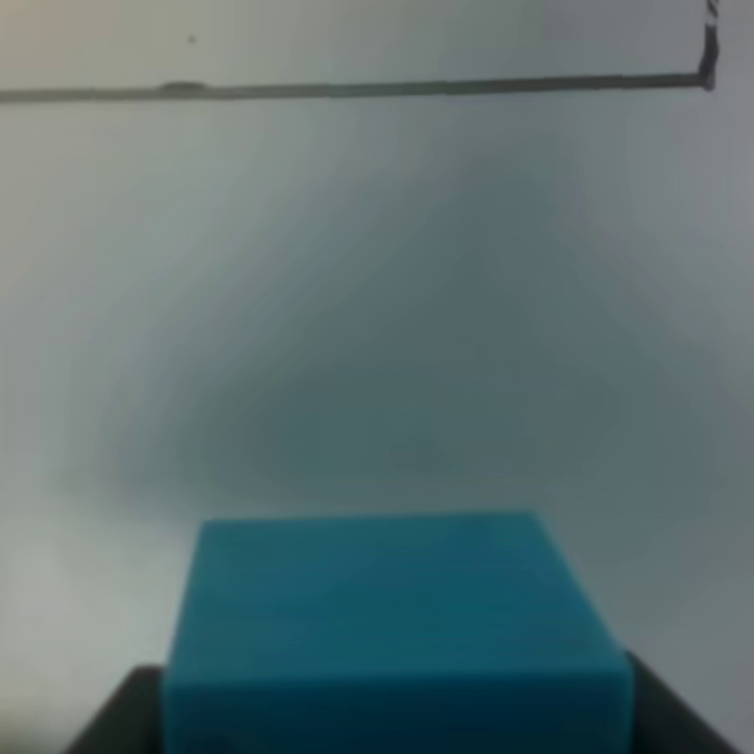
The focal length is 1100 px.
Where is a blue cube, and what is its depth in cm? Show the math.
Pixel: (399, 692)
Edge pixels: (165, 692), (632, 692)
Span in pixels = 632 - 165 = 467 px
Real span ≈ 4.2 cm
Distance = focal length × real span / span in pixels = 1100 × 4.2 / 467 = 9.9 cm
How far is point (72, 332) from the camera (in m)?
0.199
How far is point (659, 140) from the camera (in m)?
0.197
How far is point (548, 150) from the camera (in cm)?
19.7
